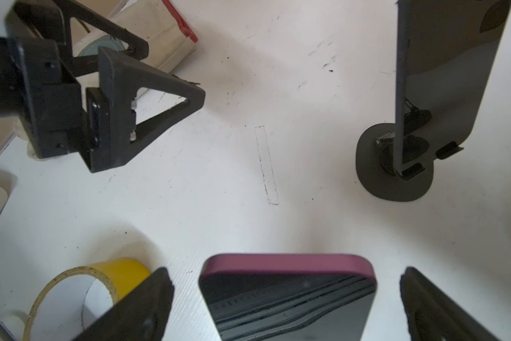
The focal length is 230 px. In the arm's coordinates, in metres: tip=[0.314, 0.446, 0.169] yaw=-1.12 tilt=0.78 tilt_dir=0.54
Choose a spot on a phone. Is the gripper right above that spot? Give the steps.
Phone: at (289, 305)
Where the gripper would land: (283, 283)
Error right in the picture ≈ 0.002 m
Error up in the picture ≈ -0.007 m
Picture right, in the arm's axes = (cos(yaw), sin(yaw)) = (cos(-1.12), sin(-1.12)) = (0.436, -0.900)
Picture up, in the arm's axes = (-sin(yaw), cos(yaw)) = (0.900, 0.436)
Move = error right · picture right + error up · picture up = 0.002 · (0.436, -0.900) + (-0.007) · (0.900, 0.436) = (-0.005, -0.005) m
New position = tip + move = (0.314, 0.446) + (-0.005, -0.005) = (0.309, 0.441) m
Length of the move = √((-0.005)² + (-0.005)²) = 0.007 m
Lined up (within 0.02 m)? 0.007 < 0.02, so yes
